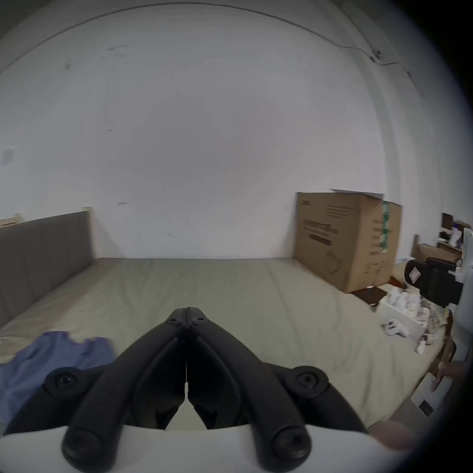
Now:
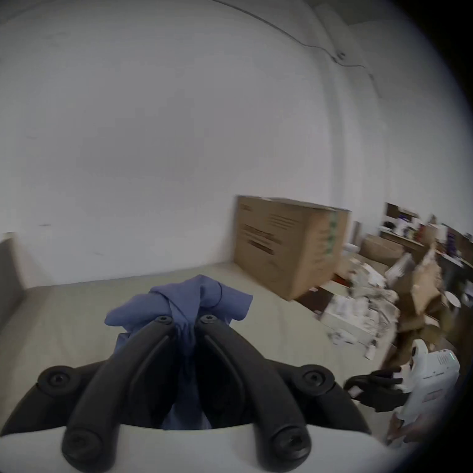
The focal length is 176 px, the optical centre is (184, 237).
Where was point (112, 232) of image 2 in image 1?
[184, 216]
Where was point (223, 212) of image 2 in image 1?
[286, 208]
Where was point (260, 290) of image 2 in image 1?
[319, 283]
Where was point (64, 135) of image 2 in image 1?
[145, 131]
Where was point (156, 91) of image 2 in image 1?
[223, 98]
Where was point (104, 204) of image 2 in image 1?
[179, 190]
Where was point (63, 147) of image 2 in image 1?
[144, 140]
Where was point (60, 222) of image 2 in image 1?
[138, 203]
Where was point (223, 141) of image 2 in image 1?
[284, 142]
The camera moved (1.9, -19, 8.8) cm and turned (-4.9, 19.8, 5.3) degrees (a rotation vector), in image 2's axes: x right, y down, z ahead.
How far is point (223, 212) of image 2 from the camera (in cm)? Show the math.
Match in image 1: (286, 208)
Lens distortion: too large to triangulate
Depth by eye ≈ 120.8 cm
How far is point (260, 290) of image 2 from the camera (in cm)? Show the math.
Match in image 1: (319, 283)
Lens distortion: too large to triangulate
Depth by eye ≈ 94.3 cm
